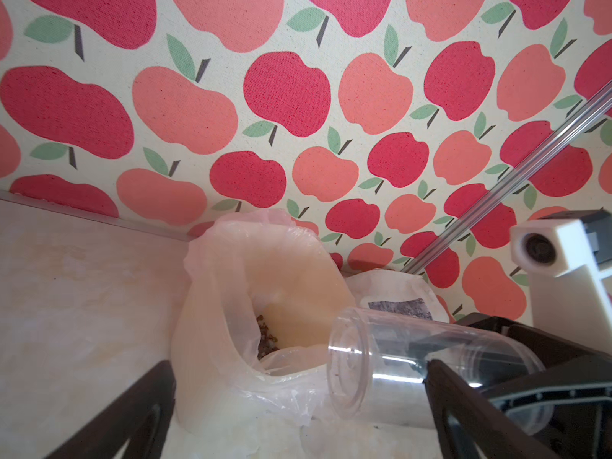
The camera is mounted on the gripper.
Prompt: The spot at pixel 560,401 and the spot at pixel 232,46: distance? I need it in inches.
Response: The distance from the spot at pixel 560,401 to the spot at pixel 232,46 is 21.5 inches.

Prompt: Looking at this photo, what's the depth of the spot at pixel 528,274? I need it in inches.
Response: The z-distance from the camera to the spot at pixel 528,274 is 6.6 inches.

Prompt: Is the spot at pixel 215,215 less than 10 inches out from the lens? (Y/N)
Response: N

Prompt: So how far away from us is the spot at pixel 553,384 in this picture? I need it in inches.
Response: The spot at pixel 553,384 sits 4.6 inches from the camera.

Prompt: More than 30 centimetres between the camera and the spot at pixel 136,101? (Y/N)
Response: Y

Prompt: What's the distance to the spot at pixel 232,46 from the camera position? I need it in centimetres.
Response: Looking through the camera, the spot at pixel 232,46 is about 44.0 centimetres away.

